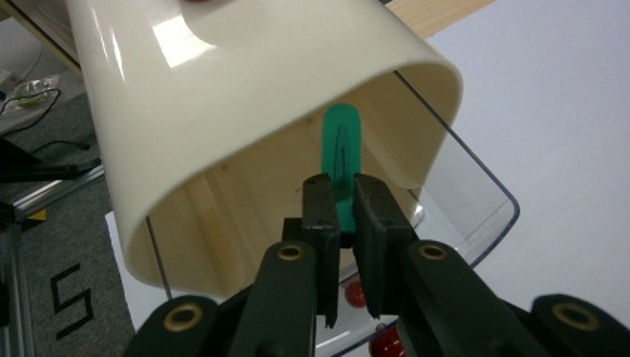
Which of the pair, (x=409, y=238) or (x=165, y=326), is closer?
(x=165, y=326)

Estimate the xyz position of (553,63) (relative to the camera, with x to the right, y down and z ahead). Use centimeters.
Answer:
(24.5, -11.9, 32.9)

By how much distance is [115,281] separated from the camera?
98.6 centimetres

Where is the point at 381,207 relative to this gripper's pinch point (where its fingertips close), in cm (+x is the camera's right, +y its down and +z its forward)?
(0.8, 0.0, -2.7)

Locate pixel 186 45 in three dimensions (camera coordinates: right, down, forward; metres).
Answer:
(-0.039, -0.040, 0.097)

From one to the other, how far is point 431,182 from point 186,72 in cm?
24.8

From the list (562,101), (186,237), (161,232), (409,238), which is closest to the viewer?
(409,238)

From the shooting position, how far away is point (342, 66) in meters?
0.084

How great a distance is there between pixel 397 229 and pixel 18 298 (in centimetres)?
134.3

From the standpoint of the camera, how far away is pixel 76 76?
140.5 centimetres

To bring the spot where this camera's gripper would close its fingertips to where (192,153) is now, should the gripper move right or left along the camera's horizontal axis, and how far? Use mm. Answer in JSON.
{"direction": "left", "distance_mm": 40}

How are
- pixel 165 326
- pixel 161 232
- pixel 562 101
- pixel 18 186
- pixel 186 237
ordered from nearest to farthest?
pixel 165 326 < pixel 161 232 < pixel 186 237 < pixel 562 101 < pixel 18 186

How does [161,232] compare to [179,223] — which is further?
[179,223]

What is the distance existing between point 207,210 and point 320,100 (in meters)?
0.139

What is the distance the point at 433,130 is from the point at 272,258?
9.7 cm

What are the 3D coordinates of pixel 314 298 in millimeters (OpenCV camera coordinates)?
(0, 23, 61)

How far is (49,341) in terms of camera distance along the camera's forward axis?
0.937 m

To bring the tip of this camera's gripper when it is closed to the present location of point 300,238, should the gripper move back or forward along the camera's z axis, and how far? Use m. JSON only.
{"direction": "back", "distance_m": 0.030}

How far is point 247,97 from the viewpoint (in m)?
0.084

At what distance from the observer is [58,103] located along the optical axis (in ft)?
4.420

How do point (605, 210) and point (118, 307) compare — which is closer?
point (605, 210)

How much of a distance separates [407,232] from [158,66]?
0.085 m

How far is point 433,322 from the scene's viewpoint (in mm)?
57

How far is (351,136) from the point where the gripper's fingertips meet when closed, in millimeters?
31

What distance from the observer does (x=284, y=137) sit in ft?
1.033

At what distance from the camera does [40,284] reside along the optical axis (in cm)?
101.7
